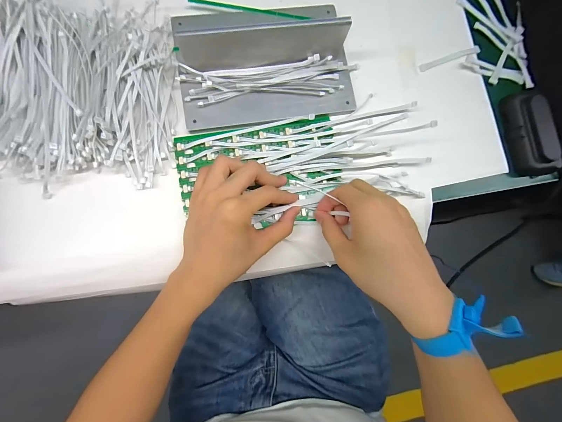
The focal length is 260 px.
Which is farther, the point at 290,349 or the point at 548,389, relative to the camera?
the point at 548,389

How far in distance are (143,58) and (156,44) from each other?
2.3 centimetres

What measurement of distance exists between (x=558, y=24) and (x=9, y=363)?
2207 millimetres

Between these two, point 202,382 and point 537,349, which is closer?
point 202,382

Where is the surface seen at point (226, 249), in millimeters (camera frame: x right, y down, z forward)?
(-50, 35, 233)

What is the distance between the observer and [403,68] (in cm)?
32.4

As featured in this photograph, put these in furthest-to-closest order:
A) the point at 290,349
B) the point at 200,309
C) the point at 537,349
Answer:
the point at 537,349 > the point at 290,349 > the point at 200,309

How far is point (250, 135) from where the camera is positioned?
0.30 m

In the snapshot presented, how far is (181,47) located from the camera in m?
0.26

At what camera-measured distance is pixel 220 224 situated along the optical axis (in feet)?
0.74

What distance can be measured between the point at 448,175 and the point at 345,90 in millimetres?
163

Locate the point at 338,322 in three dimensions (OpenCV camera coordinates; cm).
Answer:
(8.3, 16.2, 37.3)

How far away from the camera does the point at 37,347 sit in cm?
137.3

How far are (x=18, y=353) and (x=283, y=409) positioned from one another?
5.728ft

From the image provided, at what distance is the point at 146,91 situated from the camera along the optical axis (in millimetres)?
286

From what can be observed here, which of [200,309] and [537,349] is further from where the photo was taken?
[537,349]

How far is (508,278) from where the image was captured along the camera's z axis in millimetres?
1202

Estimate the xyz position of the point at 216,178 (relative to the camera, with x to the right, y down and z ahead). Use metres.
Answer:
(-0.064, -0.032, 0.252)

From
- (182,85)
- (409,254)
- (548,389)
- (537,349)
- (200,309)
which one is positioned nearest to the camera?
(409,254)

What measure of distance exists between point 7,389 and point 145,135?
6.075 ft

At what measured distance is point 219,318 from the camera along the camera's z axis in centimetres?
41.0

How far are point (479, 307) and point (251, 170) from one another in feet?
0.73

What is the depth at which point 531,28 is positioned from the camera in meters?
0.33
